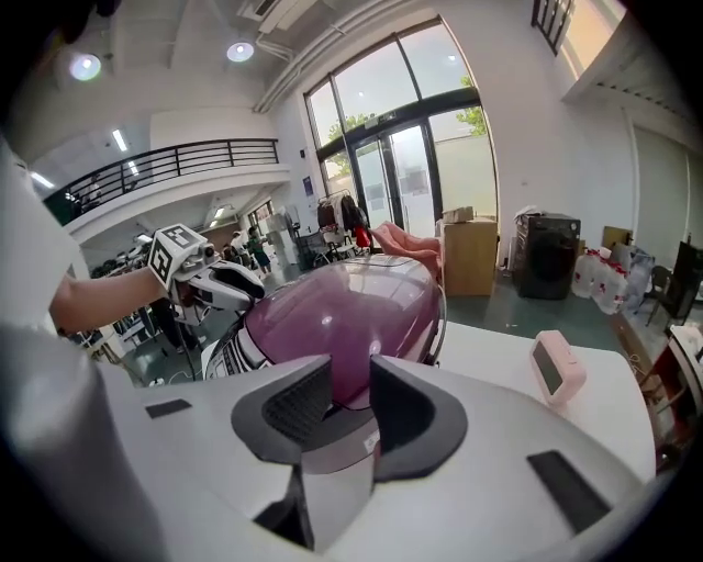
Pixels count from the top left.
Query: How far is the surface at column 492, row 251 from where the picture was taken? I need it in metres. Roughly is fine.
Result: Approx. 1.4 m.
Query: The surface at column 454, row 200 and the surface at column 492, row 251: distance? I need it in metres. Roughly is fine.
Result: Approx. 1.4 m.
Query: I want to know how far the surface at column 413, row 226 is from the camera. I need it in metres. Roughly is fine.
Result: Approx. 3.0 m.
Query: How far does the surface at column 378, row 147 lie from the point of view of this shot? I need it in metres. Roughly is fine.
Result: Approx. 2.7 m.
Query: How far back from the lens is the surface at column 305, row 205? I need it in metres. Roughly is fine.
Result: Approx. 4.1 m.
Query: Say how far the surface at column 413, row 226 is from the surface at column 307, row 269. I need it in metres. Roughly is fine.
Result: Approx. 2.7 m.
